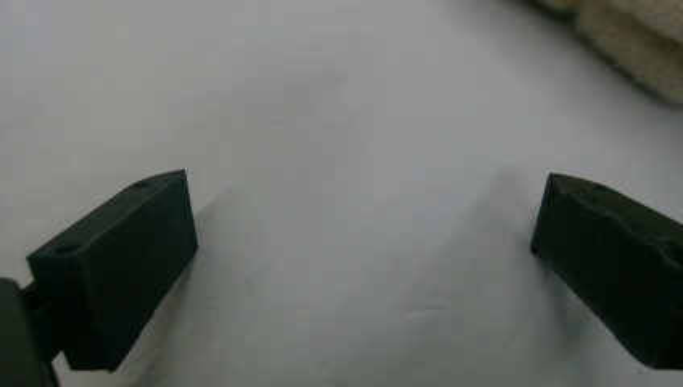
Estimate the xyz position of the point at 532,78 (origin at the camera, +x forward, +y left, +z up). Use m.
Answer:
(0.124, -0.068, 0.041)

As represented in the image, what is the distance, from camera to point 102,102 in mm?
115

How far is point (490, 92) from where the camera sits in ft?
0.395

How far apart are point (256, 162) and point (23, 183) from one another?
0.069m

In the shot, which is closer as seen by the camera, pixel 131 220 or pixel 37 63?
pixel 131 220

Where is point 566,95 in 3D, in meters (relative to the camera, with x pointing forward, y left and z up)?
(0.121, -0.078, 0.034)

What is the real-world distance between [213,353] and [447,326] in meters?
0.059

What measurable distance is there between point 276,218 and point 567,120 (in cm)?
10.1

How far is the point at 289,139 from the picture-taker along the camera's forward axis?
0.364 ft

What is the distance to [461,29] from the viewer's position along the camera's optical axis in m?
0.132

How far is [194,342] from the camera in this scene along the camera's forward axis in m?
0.087

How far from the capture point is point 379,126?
0.114m

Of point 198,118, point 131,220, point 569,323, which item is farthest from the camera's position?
point 198,118

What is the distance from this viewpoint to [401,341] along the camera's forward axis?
88mm

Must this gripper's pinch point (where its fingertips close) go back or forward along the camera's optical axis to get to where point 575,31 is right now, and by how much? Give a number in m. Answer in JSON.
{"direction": "forward", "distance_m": 0.022}

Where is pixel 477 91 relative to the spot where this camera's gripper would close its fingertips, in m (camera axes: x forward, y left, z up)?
(0.009, -0.037, 0.038)

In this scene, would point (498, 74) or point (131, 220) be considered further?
point (498, 74)

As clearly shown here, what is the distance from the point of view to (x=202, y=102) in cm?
11.6

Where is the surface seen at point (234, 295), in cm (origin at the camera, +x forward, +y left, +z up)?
(9.2, 2.8, -2.7)

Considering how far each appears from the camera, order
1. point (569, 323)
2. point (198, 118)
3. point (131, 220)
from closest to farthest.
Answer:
point (131, 220) < point (569, 323) < point (198, 118)

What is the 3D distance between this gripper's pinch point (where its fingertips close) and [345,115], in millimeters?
29

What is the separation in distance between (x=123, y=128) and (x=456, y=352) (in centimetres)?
11.8

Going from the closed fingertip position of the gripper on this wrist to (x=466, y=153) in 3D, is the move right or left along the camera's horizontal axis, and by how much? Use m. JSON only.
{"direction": "right", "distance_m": 0.030}

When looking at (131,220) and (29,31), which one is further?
(29,31)

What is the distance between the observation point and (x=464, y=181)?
4.20 inches

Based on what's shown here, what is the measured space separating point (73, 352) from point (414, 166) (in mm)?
90

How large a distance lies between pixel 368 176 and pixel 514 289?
0.051 meters
